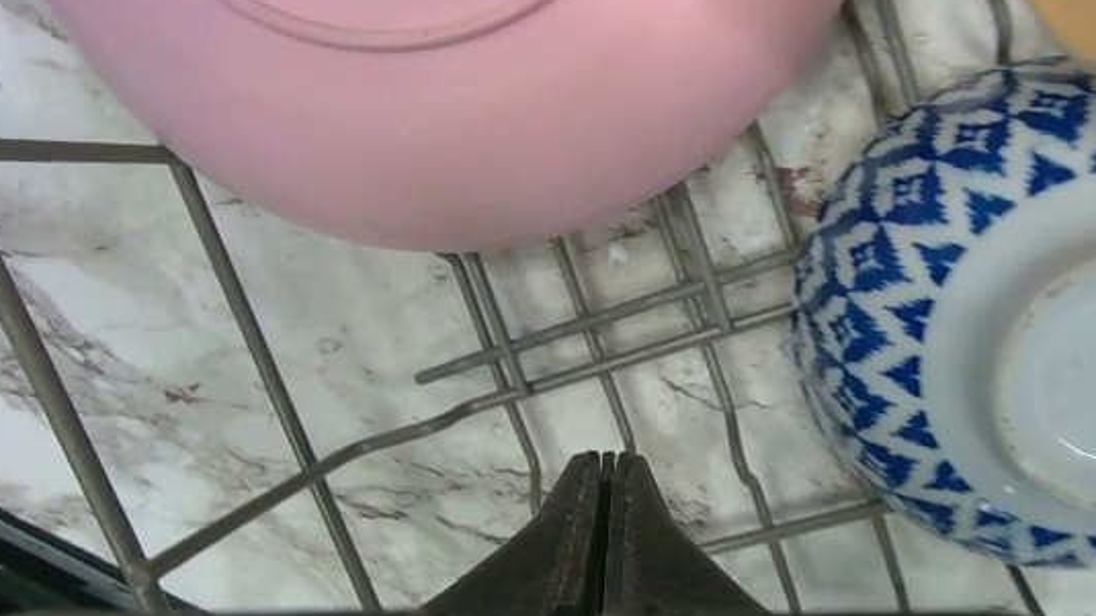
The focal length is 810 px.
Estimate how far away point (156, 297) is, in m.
0.252
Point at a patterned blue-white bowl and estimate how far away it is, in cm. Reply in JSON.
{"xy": [1043, 322], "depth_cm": 13.8}
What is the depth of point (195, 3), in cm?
15.6
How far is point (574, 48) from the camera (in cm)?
15.2
